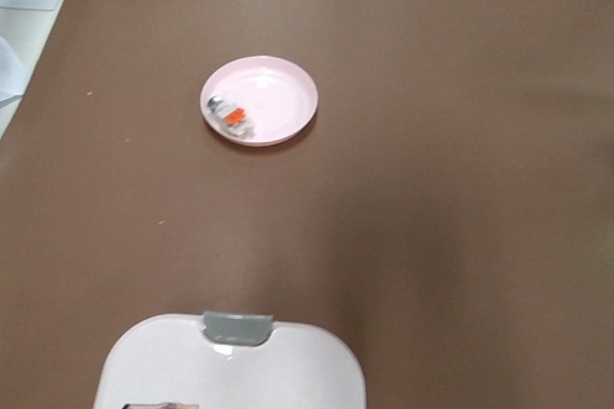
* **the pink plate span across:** 18.7 cm.
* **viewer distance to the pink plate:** 78.1 cm.
